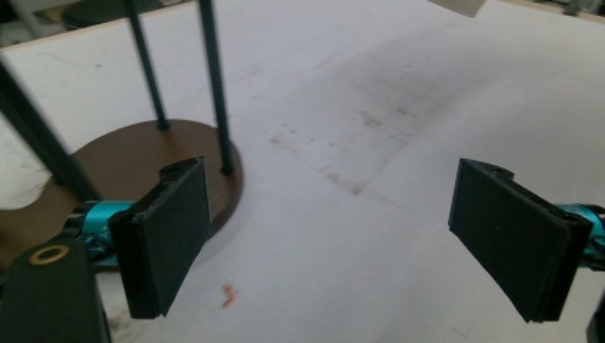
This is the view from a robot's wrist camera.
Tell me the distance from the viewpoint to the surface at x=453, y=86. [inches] Maybe 11.1 inches.
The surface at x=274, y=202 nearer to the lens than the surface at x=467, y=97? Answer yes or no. Yes
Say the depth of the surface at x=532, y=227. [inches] Roughly 2.6 inches.
